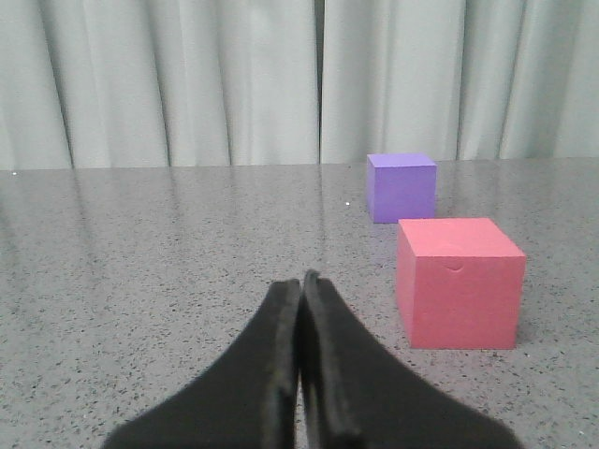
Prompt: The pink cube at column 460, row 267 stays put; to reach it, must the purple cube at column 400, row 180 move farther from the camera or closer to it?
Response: closer

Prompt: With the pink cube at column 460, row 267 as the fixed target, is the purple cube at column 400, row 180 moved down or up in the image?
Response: down

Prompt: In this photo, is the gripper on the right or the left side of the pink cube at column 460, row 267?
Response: left

